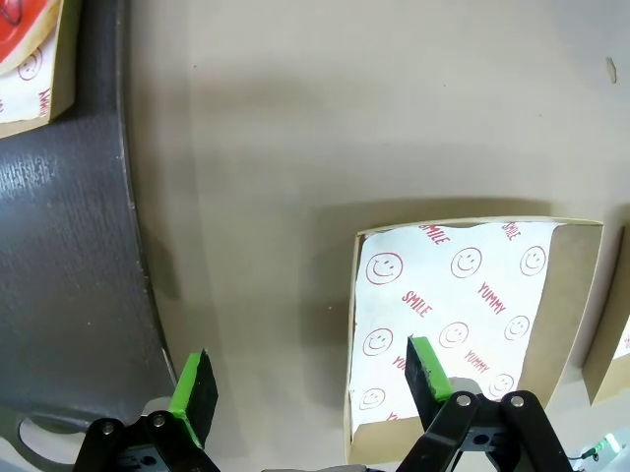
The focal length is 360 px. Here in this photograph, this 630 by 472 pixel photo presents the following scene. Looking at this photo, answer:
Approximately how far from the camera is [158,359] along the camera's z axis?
178 mm

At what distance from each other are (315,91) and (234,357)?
139 mm

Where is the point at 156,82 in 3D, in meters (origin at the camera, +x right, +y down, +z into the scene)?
(-0.070, -0.070, 0.136)

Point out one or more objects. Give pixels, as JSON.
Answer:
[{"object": "red donut", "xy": [14, 24]}]

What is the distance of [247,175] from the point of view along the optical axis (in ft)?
0.500

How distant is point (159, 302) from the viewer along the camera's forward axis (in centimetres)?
17.0

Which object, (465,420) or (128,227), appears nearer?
(465,420)

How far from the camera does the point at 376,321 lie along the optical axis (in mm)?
177

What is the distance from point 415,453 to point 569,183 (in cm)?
16.8

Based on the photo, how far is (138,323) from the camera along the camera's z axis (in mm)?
169

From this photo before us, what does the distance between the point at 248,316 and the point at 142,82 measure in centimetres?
12.4

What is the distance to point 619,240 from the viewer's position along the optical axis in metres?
0.175

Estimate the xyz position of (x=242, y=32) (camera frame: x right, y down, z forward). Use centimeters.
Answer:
(-3.1, -8.9, 13.2)

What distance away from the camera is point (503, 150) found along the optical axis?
0.154 meters

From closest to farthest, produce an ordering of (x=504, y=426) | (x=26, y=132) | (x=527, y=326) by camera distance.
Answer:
(x=504, y=426) → (x=26, y=132) → (x=527, y=326)

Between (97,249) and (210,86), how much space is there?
0.096 metres

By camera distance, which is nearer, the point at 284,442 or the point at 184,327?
the point at 184,327

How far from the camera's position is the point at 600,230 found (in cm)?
13.9
